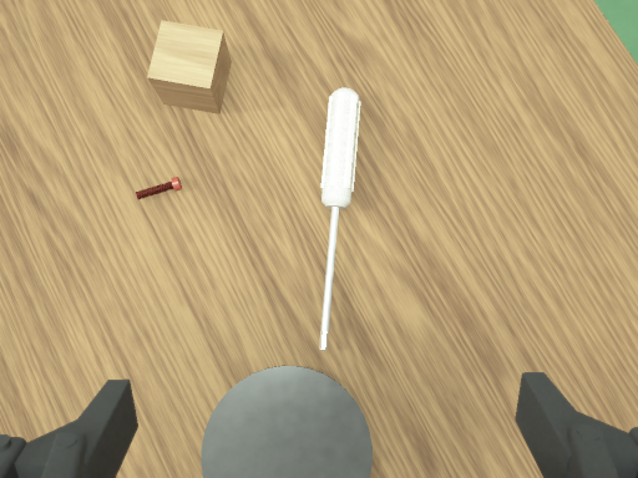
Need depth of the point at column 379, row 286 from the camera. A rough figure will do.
30 centimetres
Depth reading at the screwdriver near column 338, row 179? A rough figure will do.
29 centimetres
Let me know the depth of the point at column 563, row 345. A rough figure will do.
30 centimetres
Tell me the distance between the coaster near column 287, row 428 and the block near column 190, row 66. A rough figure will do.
20 centimetres
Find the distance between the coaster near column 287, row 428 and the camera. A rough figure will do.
28 centimetres
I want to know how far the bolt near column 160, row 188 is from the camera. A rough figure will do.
30 centimetres
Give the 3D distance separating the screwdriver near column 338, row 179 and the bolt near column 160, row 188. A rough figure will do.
10 centimetres
